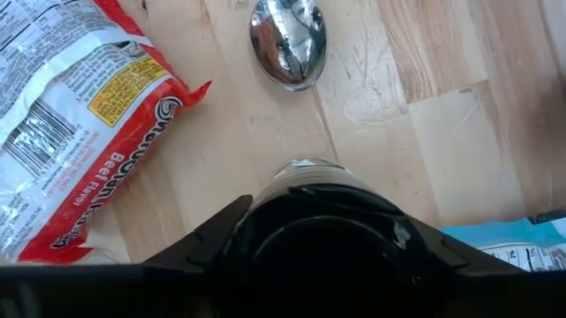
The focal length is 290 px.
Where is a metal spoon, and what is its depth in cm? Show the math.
Position in the image: (287, 44)
Endpoints: (252, 45), (325, 45)
Span in pixels = 325 − 252 = 73 px
Real span ≈ 3.6 cm
Distance = focal length × real span / span in pixels = 290 × 3.6 / 73 = 14.3 cm
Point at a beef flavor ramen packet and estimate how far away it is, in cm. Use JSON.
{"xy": [72, 124], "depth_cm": 12.6}
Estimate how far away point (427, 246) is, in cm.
6.7
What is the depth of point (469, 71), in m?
0.15
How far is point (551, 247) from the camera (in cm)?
12.9
